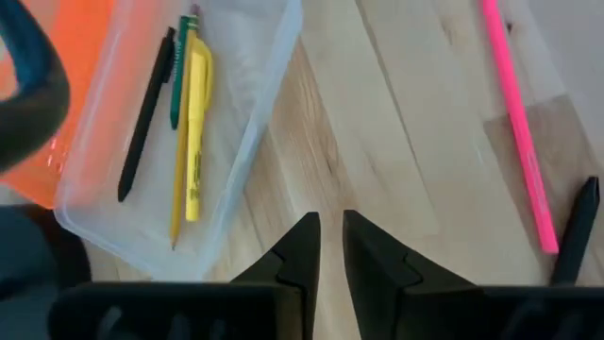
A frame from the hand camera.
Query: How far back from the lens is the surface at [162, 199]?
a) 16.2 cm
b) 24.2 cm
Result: b
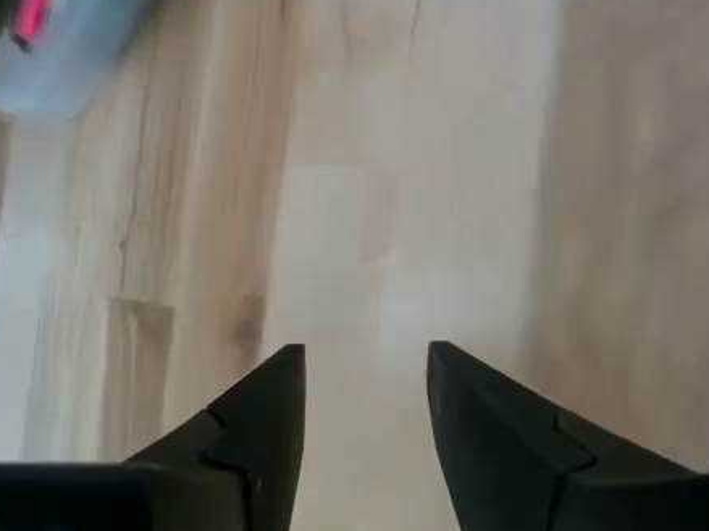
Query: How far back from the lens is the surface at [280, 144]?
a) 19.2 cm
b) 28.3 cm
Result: a
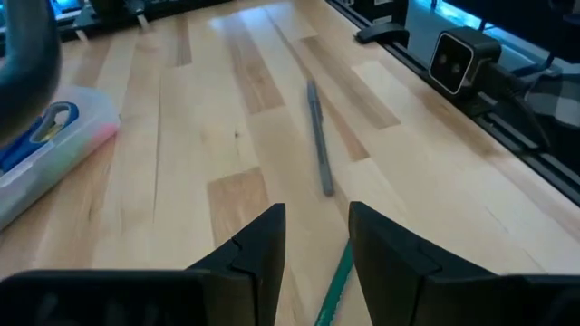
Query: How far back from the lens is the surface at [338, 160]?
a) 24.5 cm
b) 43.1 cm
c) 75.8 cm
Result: a
